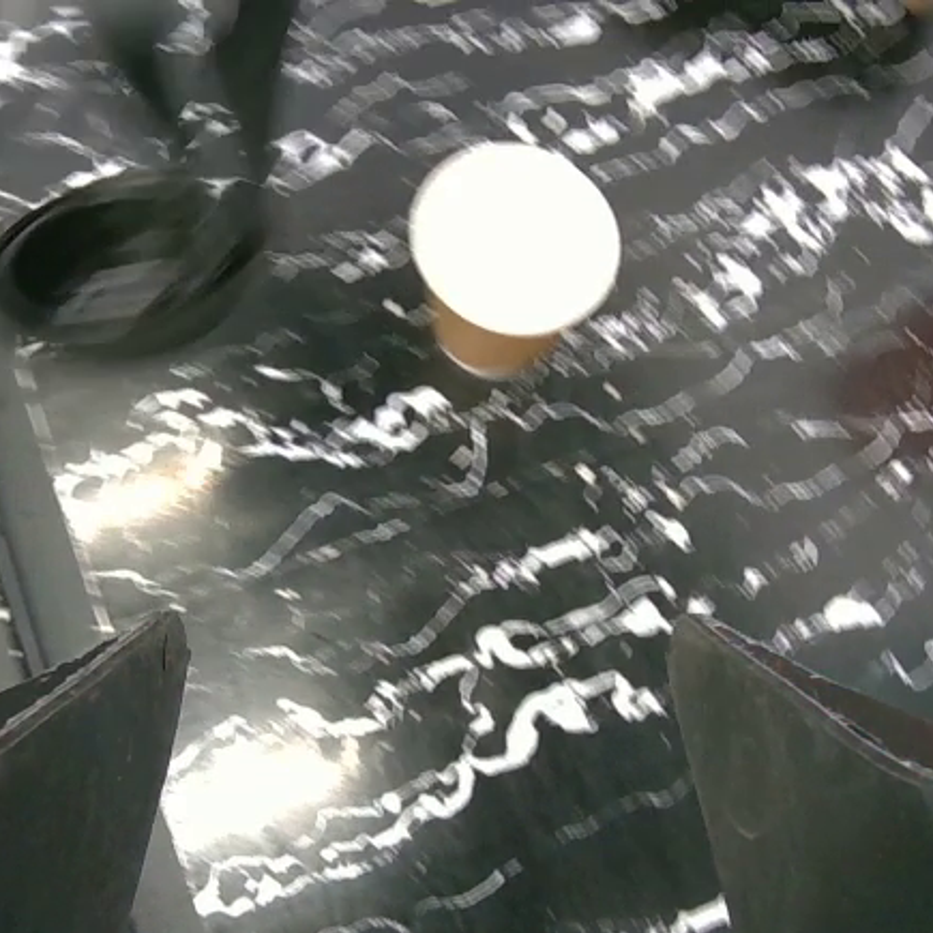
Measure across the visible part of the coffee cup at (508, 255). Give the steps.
Physical span ≈ 9.3 cm
Edge pixels: (434, 167), (568, 326)
Span in the image = √((568 − 434)² + (326 − 167)²) = 208 px
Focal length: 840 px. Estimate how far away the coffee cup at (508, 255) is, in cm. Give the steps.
Distance from the camera = focal length × physical span / span in the image = 840 × 9.3 / 208 = 37.6 cm
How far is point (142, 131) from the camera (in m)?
0.471
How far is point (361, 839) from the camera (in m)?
0.403
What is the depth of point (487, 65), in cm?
49.0
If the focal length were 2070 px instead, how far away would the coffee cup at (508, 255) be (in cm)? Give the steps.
Distance from the camera = focal length × physical span / span in the image = 2070 × 9.3 / 208 = 92.6 cm
